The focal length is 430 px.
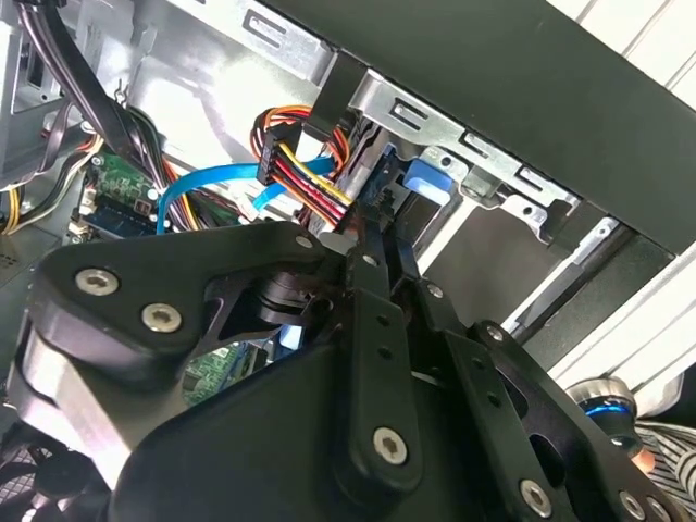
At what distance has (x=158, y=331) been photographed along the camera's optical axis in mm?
68

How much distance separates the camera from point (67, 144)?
0.252m

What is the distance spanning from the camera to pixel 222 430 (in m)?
0.061

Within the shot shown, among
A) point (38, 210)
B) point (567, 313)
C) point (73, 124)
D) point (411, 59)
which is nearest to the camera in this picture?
point (411, 59)

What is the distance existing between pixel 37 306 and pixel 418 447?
2.45 inches

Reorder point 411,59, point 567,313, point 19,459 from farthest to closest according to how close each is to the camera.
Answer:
point 19,459, point 567,313, point 411,59

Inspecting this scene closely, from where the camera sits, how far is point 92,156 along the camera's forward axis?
29.5cm

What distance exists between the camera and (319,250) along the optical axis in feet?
0.366

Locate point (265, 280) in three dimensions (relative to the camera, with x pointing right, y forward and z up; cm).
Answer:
(-1.9, 10.3, -0.5)

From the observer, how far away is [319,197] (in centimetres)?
15.5

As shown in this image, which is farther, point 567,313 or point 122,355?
point 567,313

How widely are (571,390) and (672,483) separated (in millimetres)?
426

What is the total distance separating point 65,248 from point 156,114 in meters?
0.261

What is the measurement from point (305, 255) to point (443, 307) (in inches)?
1.66

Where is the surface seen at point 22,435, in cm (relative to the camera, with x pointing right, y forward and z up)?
(-25.3, 33.3, -13.8)

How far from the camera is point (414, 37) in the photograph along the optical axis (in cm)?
11.4

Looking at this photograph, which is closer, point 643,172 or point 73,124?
point 643,172

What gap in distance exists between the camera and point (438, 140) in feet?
0.436

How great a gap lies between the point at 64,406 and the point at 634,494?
10.3 cm

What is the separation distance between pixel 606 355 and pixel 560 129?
35.0 centimetres

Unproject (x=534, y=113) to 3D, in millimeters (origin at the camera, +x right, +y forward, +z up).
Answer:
(54, 123, 42)

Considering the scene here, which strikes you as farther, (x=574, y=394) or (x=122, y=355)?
(x=574, y=394)

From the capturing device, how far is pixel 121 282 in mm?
72
